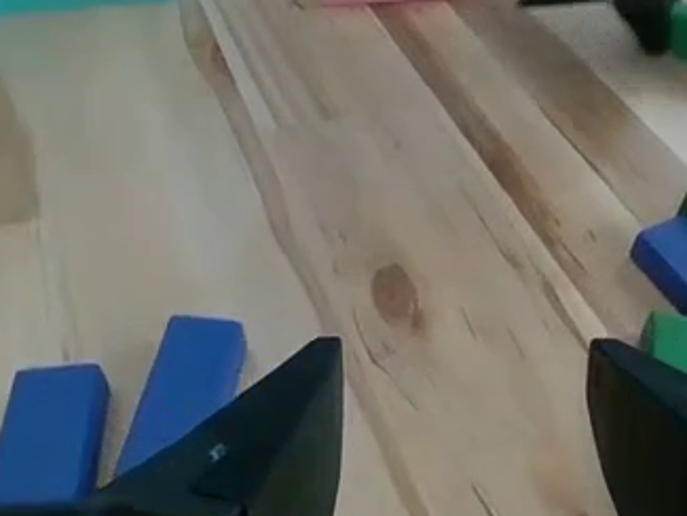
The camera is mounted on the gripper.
Give the depth of the spot at pixel x=303, y=182 relative to the camera. (in m) Return JSON.

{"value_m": 0.295}

Which lies at a shorter distance from the camera: the spot at pixel x=288, y=316 or the spot at pixel x=28, y=34? Return JSON.

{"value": "spot at pixel x=288, y=316"}

What's the distance to the spot at pixel x=390, y=278 from the camera position? (in m) Return JSON.

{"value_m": 0.261}

